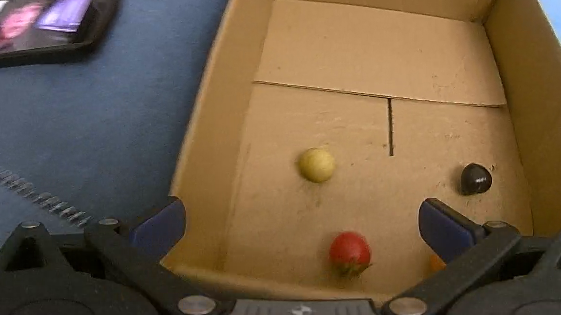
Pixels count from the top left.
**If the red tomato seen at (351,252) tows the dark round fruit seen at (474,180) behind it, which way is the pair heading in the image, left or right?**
left

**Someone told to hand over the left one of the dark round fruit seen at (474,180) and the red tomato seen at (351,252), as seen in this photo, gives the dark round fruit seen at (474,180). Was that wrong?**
yes

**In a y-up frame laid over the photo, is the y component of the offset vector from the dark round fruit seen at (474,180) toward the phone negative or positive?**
positive

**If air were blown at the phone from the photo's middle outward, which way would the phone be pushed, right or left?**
left

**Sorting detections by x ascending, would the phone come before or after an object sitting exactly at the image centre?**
before

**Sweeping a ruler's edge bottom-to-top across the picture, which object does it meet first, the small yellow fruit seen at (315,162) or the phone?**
the small yellow fruit

